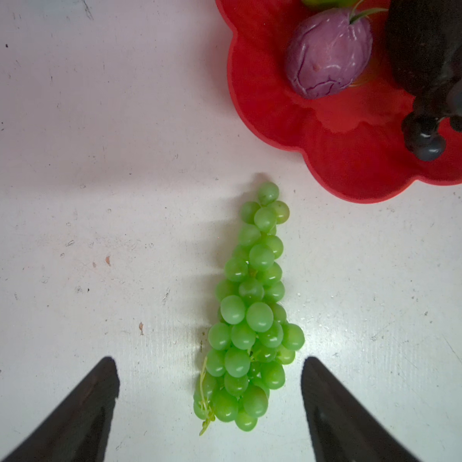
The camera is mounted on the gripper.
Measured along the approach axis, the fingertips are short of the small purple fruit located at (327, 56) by 6 in.
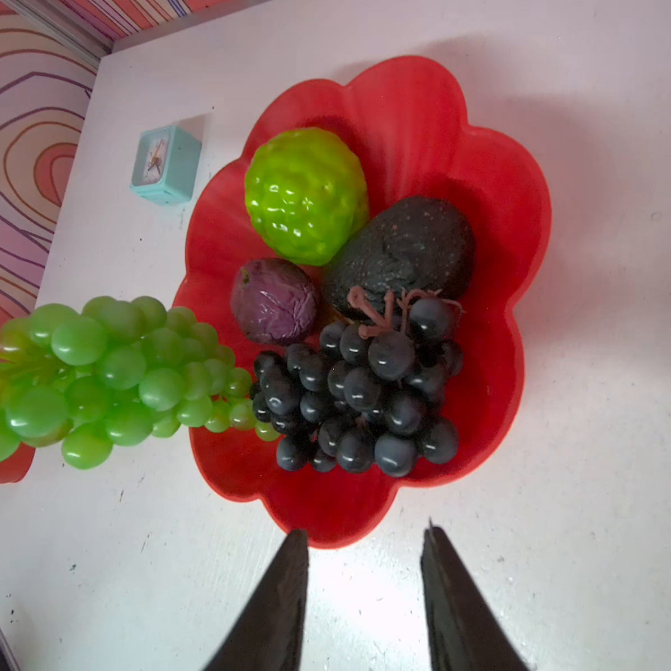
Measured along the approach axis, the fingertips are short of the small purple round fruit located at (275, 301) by 6 in.
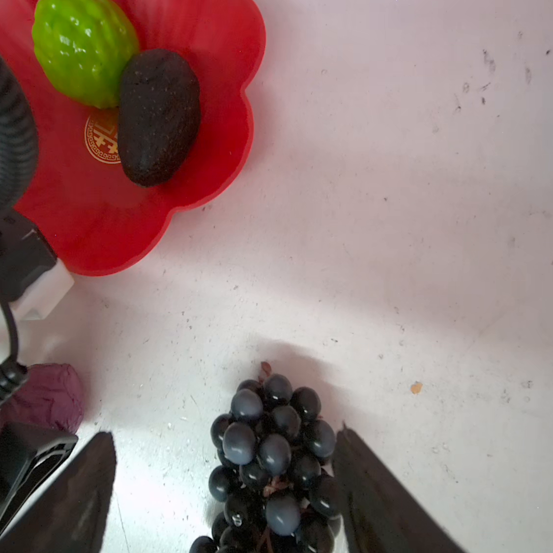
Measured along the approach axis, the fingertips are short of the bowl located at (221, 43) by 9 in.
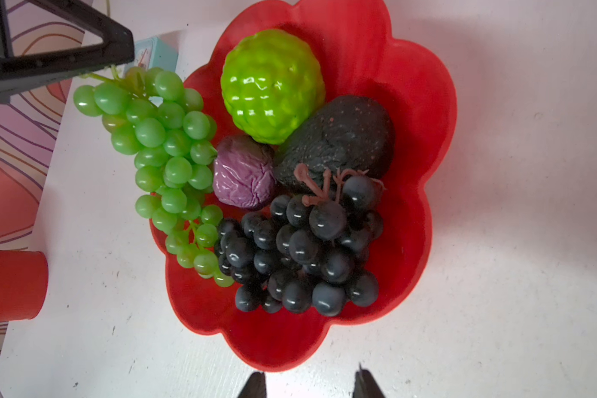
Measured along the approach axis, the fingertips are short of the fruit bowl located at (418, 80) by 5 in.
